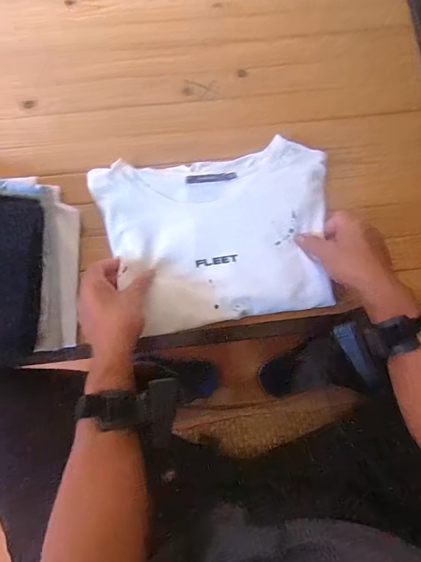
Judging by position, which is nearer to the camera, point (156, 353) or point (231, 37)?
point (231, 37)

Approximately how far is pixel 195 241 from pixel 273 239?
4.21 inches

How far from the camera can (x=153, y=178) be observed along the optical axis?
502mm

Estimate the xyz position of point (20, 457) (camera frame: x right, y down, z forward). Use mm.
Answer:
(-241, 224, 453)

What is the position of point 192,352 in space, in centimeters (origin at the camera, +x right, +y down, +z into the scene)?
(-4.0, 16.1, 80.9)

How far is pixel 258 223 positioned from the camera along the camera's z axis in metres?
0.499

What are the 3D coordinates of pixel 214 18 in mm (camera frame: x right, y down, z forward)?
(7, -413, 561)

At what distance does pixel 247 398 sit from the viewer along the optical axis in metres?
0.796

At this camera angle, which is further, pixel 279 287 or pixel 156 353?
pixel 156 353

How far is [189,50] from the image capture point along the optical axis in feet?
1.833

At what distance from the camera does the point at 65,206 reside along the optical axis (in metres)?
0.493

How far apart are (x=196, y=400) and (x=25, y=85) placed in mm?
672

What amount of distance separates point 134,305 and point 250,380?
46.9cm

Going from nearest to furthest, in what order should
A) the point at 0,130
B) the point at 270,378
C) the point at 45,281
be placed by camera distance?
the point at 45,281 → the point at 0,130 → the point at 270,378

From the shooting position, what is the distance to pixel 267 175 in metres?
0.509

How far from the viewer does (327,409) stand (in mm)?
546

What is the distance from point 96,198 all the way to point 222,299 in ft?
0.723

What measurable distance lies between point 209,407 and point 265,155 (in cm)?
54.9

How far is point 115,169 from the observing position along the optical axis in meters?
0.499

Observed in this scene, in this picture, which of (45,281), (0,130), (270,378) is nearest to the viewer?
(45,281)

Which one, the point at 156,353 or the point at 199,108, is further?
the point at 156,353

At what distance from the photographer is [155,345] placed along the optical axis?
0.793 metres

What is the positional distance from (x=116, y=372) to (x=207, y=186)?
28.1 centimetres
